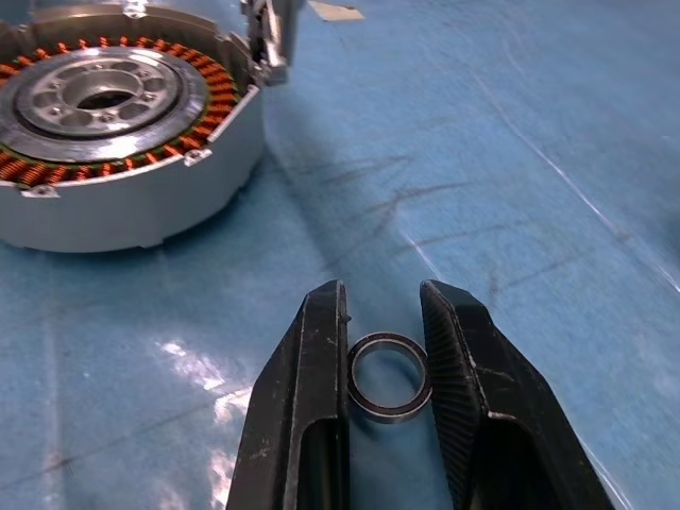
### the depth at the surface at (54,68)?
Around 128 millimeters.

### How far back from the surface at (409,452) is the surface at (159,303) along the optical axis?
Around 22 millimeters.

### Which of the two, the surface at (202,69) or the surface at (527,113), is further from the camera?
The surface at (527,113).

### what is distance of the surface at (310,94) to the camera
Around 184 millimeters.

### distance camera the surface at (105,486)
Around 88 millimeters.

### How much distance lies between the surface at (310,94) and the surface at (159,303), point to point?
Around 115 millimeters.

